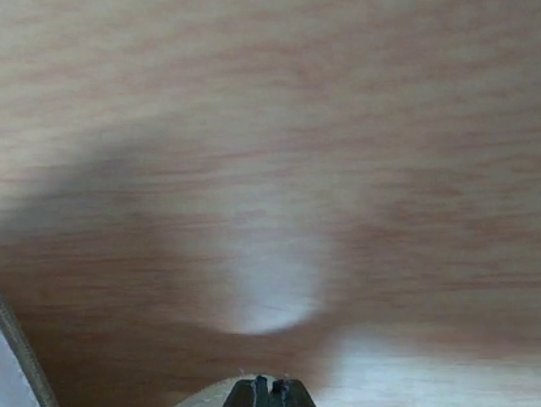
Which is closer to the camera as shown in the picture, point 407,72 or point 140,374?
point 407,72

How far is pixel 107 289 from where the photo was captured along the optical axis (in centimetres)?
13.3

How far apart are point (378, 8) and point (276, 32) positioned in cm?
2.1

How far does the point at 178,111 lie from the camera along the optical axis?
117 mm

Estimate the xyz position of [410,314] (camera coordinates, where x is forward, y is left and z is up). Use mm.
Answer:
(112, -31, -24)

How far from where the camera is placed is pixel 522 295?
0.344ft

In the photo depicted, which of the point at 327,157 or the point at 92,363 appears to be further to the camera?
the point at 92,363

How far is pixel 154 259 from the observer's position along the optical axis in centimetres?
12.7

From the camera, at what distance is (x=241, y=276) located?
122 mm

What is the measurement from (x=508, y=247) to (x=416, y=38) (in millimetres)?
46

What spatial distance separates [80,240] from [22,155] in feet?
0.086

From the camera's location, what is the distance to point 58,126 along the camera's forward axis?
12.7cm

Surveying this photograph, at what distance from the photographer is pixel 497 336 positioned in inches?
4.25

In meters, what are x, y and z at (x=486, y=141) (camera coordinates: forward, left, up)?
(0.101, -0.042, 0.012)

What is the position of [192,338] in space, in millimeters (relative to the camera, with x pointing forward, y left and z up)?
(129, 20, -34)

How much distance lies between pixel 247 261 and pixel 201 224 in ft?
0.045

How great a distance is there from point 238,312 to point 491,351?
58 mm

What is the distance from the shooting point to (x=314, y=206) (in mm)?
113

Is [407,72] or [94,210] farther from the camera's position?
[94,210]

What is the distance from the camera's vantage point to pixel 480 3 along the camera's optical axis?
0.096m

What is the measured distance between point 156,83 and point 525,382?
0.342ft
